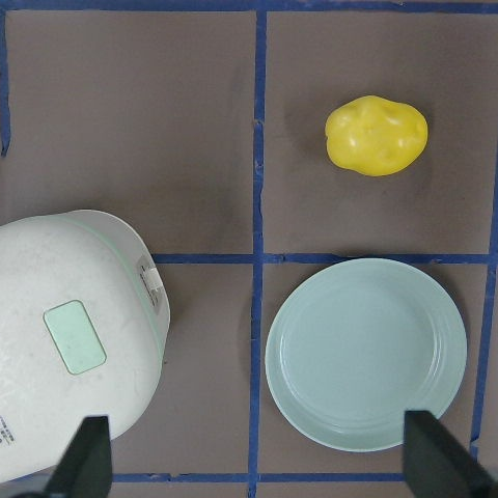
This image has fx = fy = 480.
What's the distance between the gripper's fingertips and the green plate seen at (366,344)?
(A) 368 mm
(B) 798 mm
(A) 368 mm
how far ahead of the gripper tips is the green button seen at (72,329) along its axis
(A) 70 mm
(B) 142 mm
(B) 142 mm
By how much, and which way, is the green button seen at (72,329) off to the side of the gripper?
(A) right: 104 mm
(B) left: 104 mm
(B) left: 104 mm
